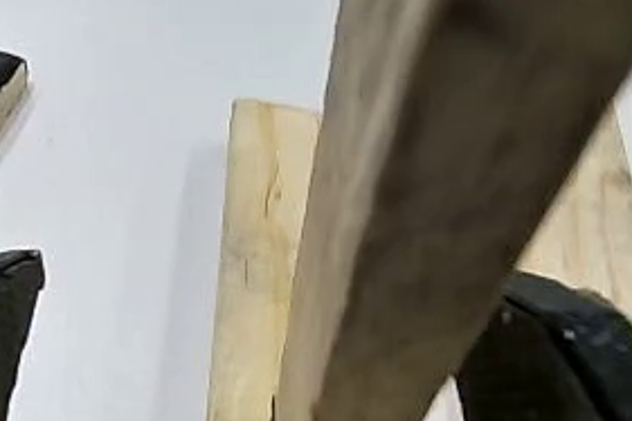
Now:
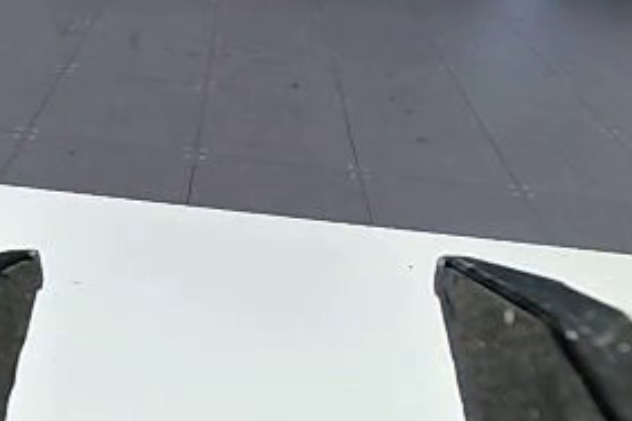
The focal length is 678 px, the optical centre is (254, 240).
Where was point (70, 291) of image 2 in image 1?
out of view
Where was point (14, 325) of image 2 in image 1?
on the gripper
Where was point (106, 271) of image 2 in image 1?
out of view
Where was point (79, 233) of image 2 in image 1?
out of view
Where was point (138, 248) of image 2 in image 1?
out of view
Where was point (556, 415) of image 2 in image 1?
on the gripper
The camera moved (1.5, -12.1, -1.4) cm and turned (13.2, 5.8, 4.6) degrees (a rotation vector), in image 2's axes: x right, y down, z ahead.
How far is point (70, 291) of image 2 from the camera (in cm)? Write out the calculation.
In image 1: out of view, so can't triangulate
Depth by eye ≈ 36.0 cm
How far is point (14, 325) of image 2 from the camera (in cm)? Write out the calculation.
In image 1: it moves with the camera, so can't triangulate
Depth by eye ≈ 9.0 cm
